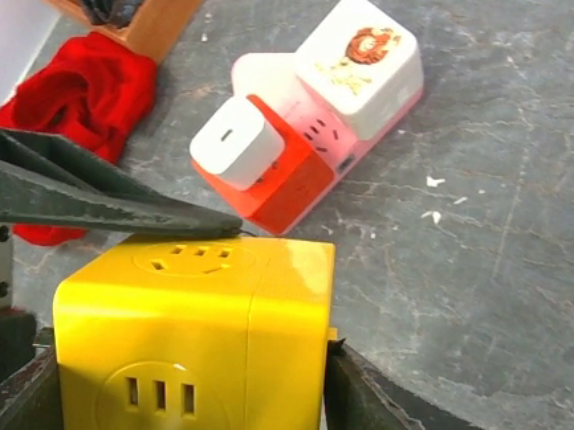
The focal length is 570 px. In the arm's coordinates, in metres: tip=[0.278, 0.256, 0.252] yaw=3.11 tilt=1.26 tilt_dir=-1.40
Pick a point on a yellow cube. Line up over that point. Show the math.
Yellow cube: at (192, 318)
Going straight down, the gripper lands at: (201, 354)
Gap right in the image ≈ 0.017 m
Gap up in the image ≈ 0.001 m
Image right, in the arm's axes = (cos(yaw), sin(yaw)) = (cos(3.11), sin(3.11)) = (-1.000, 0.032)
Image up, in the arm's axes = (-sin(yaw), cos(yaw)) = (-0.032, -1.000)
Move = gap right · image right + gap up · image up = 0.017 · (-1.000, 0.032) + 0.001 · (-0.032, -1.000) = (-0.017, 0.000) m
New position = tip + move = (0.278, 0.256) + (-0.017, 0.000) = (0.261, 0.256) m
Length of the move = √((-0.017)² + 0.000²) = 0.017 m
Lined up before moving (within 0.02 m)? 0.017 < 0.02, so yes
